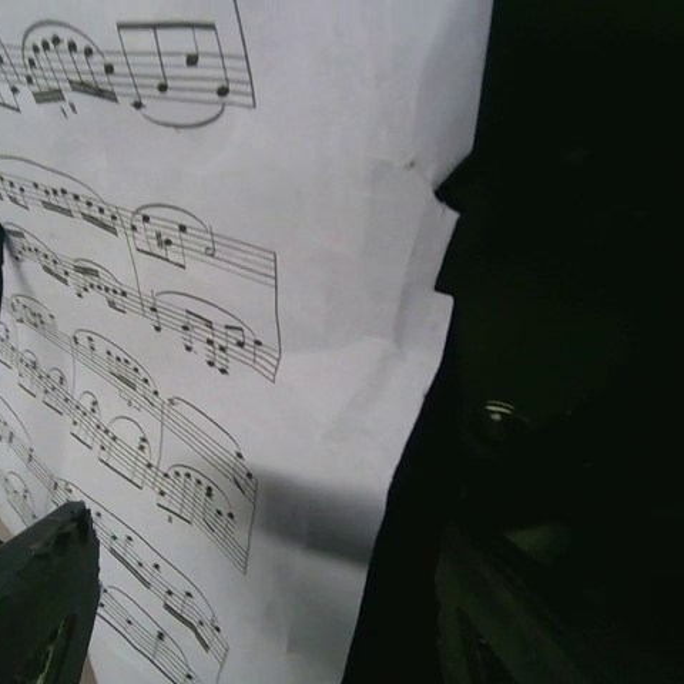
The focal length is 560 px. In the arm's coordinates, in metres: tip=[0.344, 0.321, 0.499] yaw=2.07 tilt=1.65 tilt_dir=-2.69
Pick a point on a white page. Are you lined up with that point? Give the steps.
White page: pixel (224, 319)
Spot straight below the gripper: (315, 594)
Error right in the image ≈ 0.007 m (measured parallel to the ground, though from here the point appears left of the landing spot)
Error up in the image ≈ 0.017 m
Image right, in the arm's axes = (cos(yaw), sin(yaw)) = (cos(2.07), sin(2.07)) = (-0.479, 0.878)
Image up, in the arm's axes = (-sin(yaw), cos(yaw)) = (-0.878, -0.479)
Move = error right · image right + error up · image up = 0.007 · (-0.479, 0.878) + 0.017 · (-0.878, -0.479) = (-0.018, -0.002) m
Goal = tip + move = (0.344, 0.321) + (-0.018, -0.002) = (0.326, 0.319) m
Distance to move = √((-0.018)² + (-0.002)²) = 0.018 m
Lined up (within 0.02 m)? 0.018 < 0.02, so yes
